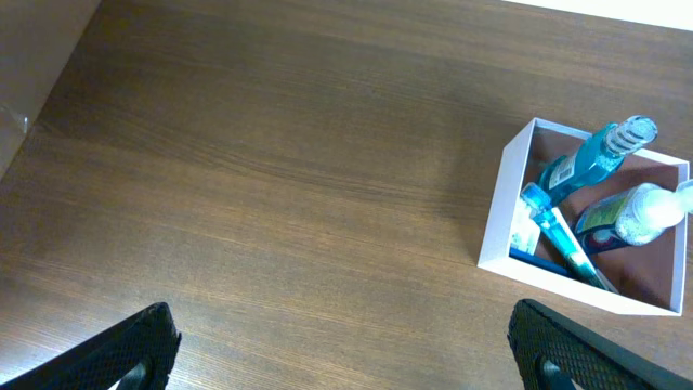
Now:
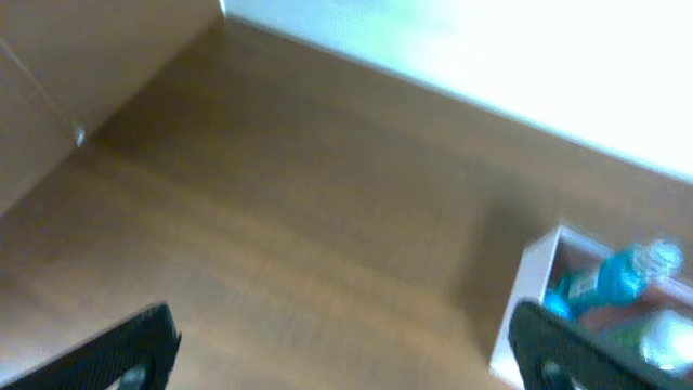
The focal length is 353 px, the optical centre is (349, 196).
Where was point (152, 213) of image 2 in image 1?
[122, 187]
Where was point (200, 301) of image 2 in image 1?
[192, 261]
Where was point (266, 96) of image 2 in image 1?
[208, 34]
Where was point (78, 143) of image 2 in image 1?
[24, 130]
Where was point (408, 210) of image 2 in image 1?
[380, 129]
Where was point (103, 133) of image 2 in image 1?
[46, 113]
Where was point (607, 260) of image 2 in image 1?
[584, 145]
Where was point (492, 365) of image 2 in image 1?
[479, 266]
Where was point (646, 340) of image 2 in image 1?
[623, 217]
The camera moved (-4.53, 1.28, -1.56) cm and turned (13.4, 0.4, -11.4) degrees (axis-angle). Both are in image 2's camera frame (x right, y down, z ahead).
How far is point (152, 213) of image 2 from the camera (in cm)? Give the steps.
Same point in image 1: (122, 187)
Lens distortion: small
Without the rotation = (122, 187) rotated by (-13.4, -0.4, 11.4) degrees = (115, 224)
Shift in x = 115 - 152 = -37 px
Pixels from centre = 115 - 349 = -234 px
Depth = (focal length * move right - pixels from centre * move ahead) / shift = (353 * (-4.53) - (-234) * (-1.56)) / (-37) = (-1599.09 - 365.04) / (-37) = -1964.13 / (-37) = 53.1 cm
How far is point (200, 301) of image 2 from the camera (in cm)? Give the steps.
Same point in image 1: (192, 261)
Lens distortion: small
Without the rotation = (192, 261) rotated by (-13.4, -0.4, 11.4) degrees = (160, 316)
Shift in x = 160 - 200 = -40 px
Pixels from centre = 160 - 349 = -189 px
Depth = (focal length * move right - pixels from centre * move ahead) / shift = (353 * (-4.53) - (-189) * (-1.56)) / (-40) = (-1599.09 - 294.84) / (-40) = -1893.93 / (-40) = 47.3 cm
